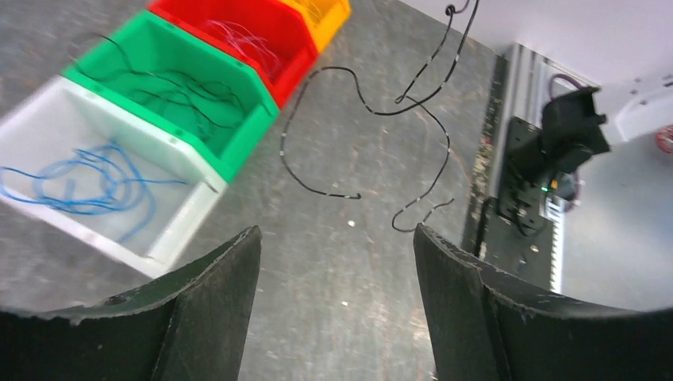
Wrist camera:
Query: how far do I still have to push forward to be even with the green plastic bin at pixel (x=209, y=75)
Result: Depth-wise, along the approach, the green plastic bin at pixel (x=209, y=75) lies in front of the fingers by 11.7 in.
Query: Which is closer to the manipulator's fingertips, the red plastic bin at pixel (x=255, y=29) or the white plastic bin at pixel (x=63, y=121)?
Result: Out of the red plastic bin at pixel (x=255, y=29) and the white plastic bin at pixel (x=63, y=121), the TCP is closer to the white plastic bin.
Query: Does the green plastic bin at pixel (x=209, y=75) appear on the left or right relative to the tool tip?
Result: Aligning the TCP with the green plastic bin at pixel (x=209, y=75) requires a shift to the left.
